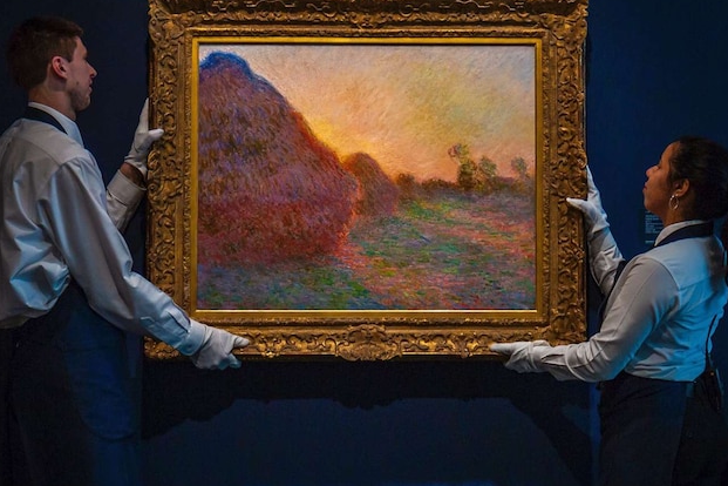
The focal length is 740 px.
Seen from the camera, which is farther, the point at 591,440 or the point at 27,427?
the point at 591,440

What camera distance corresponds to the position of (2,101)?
7.08 ft

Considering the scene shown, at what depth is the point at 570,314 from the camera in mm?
2092

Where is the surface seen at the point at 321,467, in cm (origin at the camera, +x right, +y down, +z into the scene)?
(-12, 65, 219)

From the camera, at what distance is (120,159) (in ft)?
7.05

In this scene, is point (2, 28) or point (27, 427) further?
point (2, 28)

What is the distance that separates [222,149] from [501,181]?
31.4 inches

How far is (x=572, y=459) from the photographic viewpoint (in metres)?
2.18

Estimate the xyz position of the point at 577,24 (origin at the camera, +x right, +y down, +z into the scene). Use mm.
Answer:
(609, -624, 2067)

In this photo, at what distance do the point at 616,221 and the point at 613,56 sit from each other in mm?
486

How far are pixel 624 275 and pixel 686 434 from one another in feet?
1.32

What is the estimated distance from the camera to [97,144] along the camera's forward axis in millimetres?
2149

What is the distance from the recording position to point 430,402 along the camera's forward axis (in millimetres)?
2179

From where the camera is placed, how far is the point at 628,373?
1.82 meters

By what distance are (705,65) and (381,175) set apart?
1025 millimetres

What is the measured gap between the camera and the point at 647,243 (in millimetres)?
2158

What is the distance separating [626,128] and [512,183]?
39 centimetres

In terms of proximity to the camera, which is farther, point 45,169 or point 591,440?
point 591,440

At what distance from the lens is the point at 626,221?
216cm

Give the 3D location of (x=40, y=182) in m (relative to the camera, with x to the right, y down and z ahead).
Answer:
(-0.77, -0.14, 1.76)

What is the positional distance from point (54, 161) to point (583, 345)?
1.38 m
